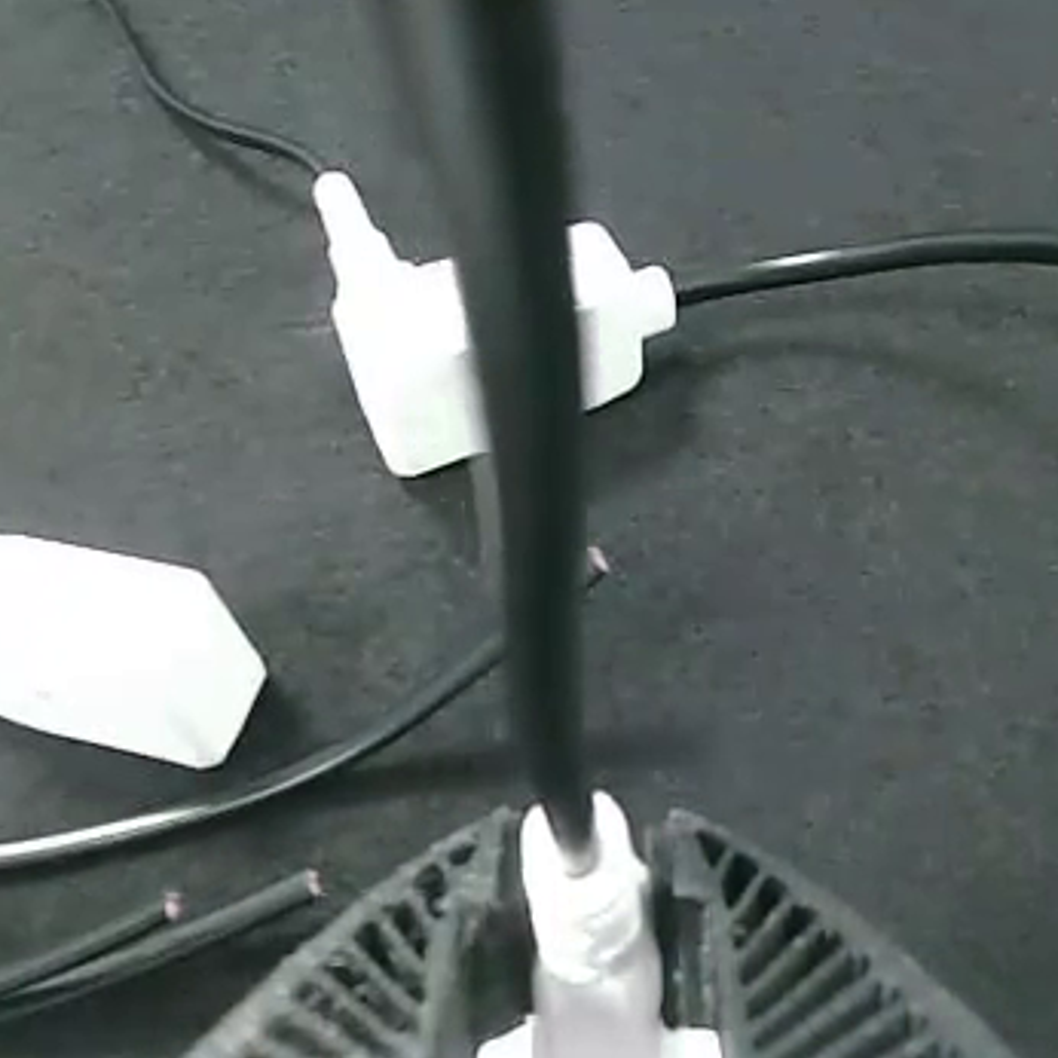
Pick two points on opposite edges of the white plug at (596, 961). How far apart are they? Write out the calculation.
Real size ≈ 1.1 cm
Edge pixels: (537, 964), (659, 958)
Size in pixels = √((659 - 537)² + (964 - 958)²) = 122 px
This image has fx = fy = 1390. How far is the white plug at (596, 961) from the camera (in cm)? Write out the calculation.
Depth = focal length · real size / size in pixels = 1390 · 1.1 / 122 = 12.5 cm
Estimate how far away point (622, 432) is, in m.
0.243
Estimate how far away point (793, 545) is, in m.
0.230
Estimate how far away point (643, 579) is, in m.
0.229
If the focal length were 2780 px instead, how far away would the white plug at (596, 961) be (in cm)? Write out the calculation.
Depth = focal length · real size / size in pixels = 2780 · 1.1 / 122 = 25.1 cm
